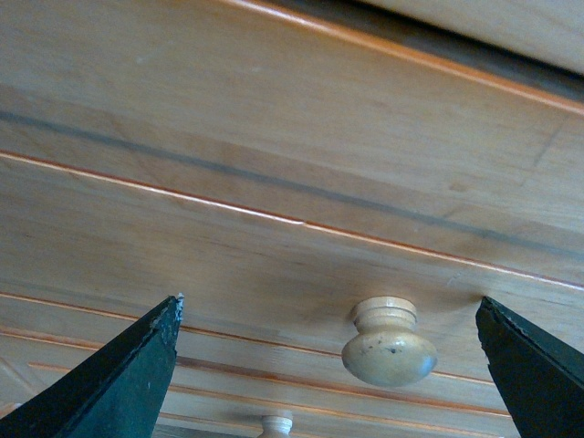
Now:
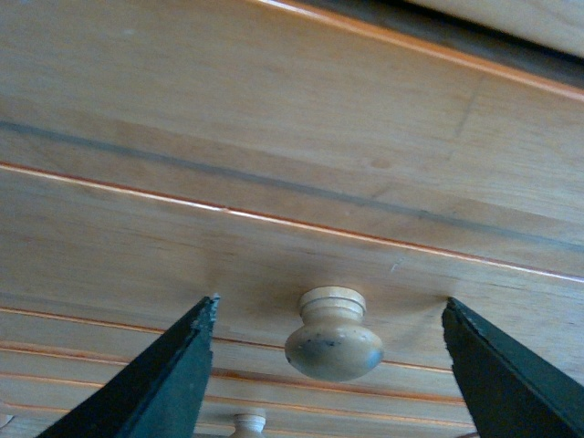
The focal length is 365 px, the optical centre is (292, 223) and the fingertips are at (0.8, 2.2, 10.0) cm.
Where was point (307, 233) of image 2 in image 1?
[376, 247]
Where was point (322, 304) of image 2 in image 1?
[379, 313]
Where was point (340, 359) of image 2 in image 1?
[400, 365]
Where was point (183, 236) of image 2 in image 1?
[258, 246]
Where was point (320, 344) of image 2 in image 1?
[382, 351]
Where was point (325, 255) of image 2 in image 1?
[387, 267]
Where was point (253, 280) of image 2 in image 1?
[313, 288]
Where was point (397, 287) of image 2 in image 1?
[450, 300]
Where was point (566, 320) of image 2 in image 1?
out of view
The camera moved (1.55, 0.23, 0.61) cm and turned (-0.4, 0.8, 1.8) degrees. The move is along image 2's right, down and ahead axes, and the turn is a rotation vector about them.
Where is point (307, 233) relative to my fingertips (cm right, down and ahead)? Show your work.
In image 1: (376, 247)
Lens distortion: small
Corrected for the turn = (376, 247) rotated by (0.4, -0.8, -1.8) degrees = (371, 242)
Shift in x = 371 - 307 = 64 px
Pixels from centre = 371 - 292 = 79 px
Depth = (focal length * move right - pixels from centre * move ahead) / shift = (365 * 1.55 - 79 * 0.61) / 64 = (565.75 - 48.19) / 64 = 517.56 / 64 = 8.1 cm
Right of the camera = (x - centre x) * depth / focal length = (307 - 292) * 8.1 / 365 = 0.3 cm
Down from the camera = (y - centre y) * depth / focal length = (233 - 223) * 8.1 / 365 = 0.2 cm
Offset = (right, down, depth) - fingertips = (0.3, 0.2, 8.1) - (0.8, 2.2, 10.0) = (-0.5, -2.0, -1.9) cm
Between the fingers? no
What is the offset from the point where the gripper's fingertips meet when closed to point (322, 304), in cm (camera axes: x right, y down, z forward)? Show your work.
In image 1: (379, 313)
Lens distortion: small
Corrected for the turn = (379, 313) rotated by (0.4, -0.8, -1.8) degrees = (376, 307)
Shift in x = 376 - 322 = 54 px
Pixels from centre = 376 - 292 = 84 px
Depth = (focal length * move right - pixels from centre * move ahead) / shift = (365 * 1.55 - 84 * 0.61) / 54 = (565.75 - 51.24) / 54 = 514.51 / 54 = 9.5 cm
Right of the camera = (x - centre x) * depth / focal length = (322 - 292) * 9.5 / 365 = 0.8 cm
Down from the camera = (y - centre y) * depth / focal length = (304 - 223) * 9.5 / 365 = 2.1 cm
Offset = (right, down, depth) - fingertips = (0.8, 2.1, 9.5) - (0.8, 2.2, 10.0) = (0.0, -0.1, -0.5) cm
Between the fingers? yes
